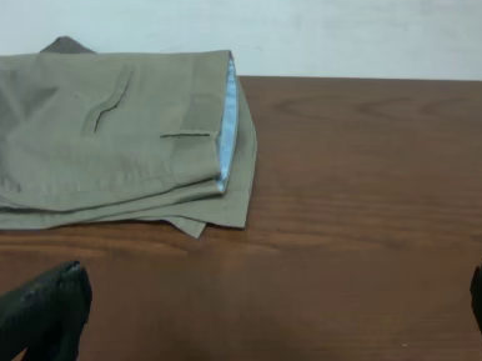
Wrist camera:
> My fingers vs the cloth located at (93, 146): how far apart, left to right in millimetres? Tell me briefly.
165 millimeters to the left.
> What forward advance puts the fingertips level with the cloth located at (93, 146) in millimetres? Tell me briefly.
It's 241 millimeters.
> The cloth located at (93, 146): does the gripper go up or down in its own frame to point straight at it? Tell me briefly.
Shift down.
